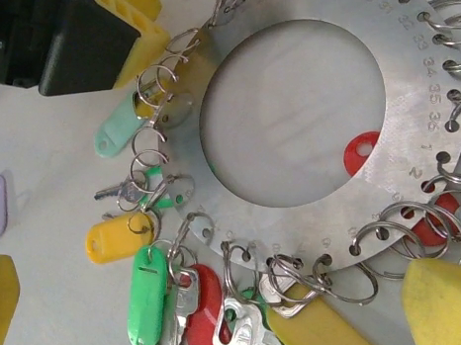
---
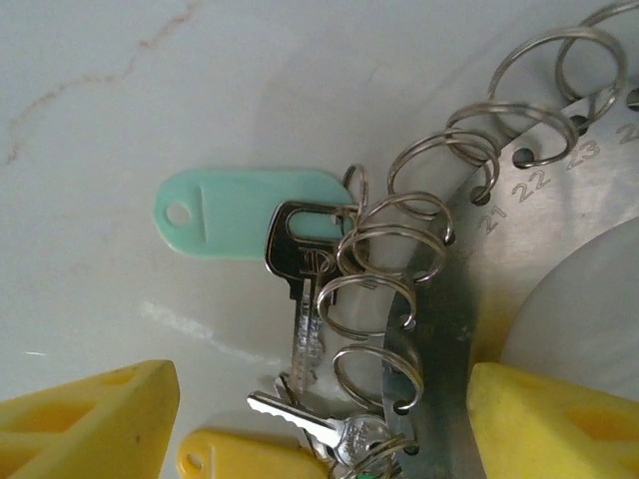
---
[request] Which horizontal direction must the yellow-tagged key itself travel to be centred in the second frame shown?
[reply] Right
